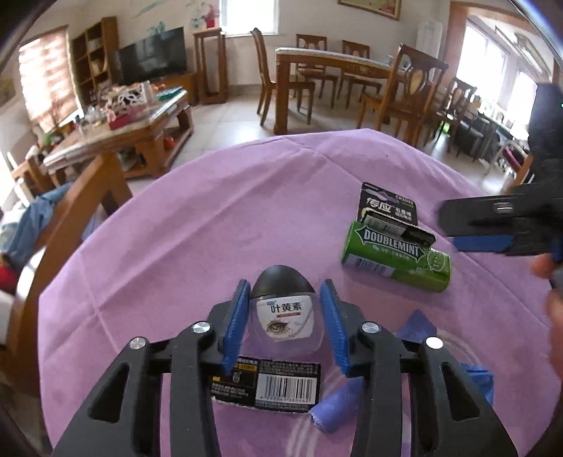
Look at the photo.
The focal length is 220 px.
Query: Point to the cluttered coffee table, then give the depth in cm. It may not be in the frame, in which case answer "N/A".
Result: <115, 122>, 102.1 centimeters
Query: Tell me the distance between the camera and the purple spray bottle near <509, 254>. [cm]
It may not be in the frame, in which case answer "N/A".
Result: N/A
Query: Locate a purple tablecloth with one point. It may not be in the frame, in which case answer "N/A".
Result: <211, 218>
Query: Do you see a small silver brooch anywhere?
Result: No
